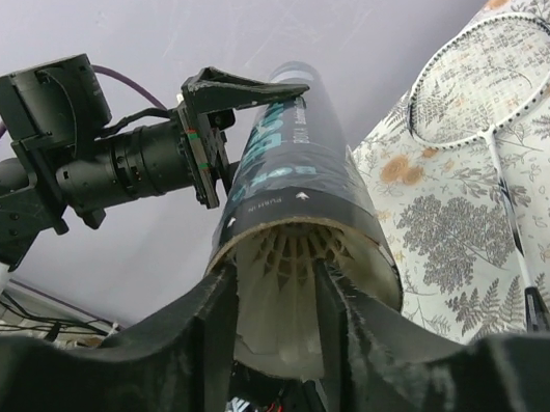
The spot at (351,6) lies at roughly 24.9in from the camera.
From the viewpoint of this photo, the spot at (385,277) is 5.3in away.
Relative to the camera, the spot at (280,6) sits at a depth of 24.0in.
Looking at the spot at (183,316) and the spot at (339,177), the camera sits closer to the spot at (183,316).
